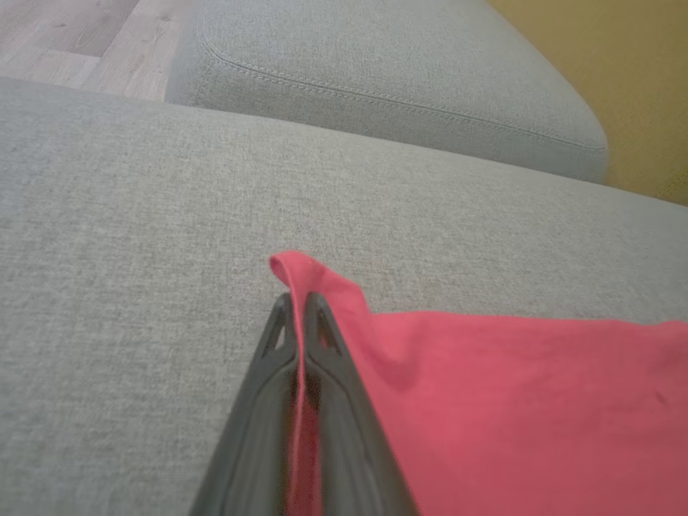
**Question:** I want to know how far pixel column 477, row 32 is from the camera. (Unit: centimeters) Roughly is fine. Reply in plain English.
**Answer:** By my estimate, pixel column 477, row 32 is 49 cm from the camera.

**Question:** How far is pixel column 626, row 489 to pixel column 477, row 32 in centimeters? Roughly is fine. Reply in plain English.
**Answer:** The estimated distance from pixel column 477, row 32 to pixel column 626, row 489 is 54 cm.

**Question:** Identify whichever of pixel column 51, row 252 and pixel column 656, row 231 lies farther from the camera. Reply in plain English.
**Answer:** When pixel column 51, row 252 and pixel column 656, row 231 are compared by camera distance, the farther is pixel column 656, row 231.

